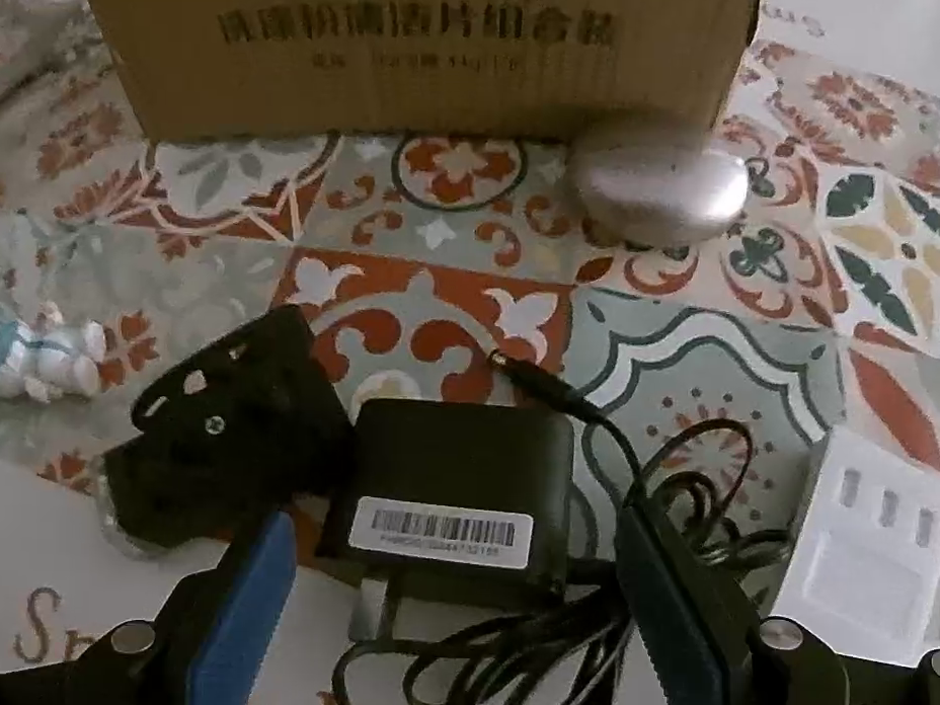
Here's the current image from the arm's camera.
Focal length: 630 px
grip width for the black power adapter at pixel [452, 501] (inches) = 2
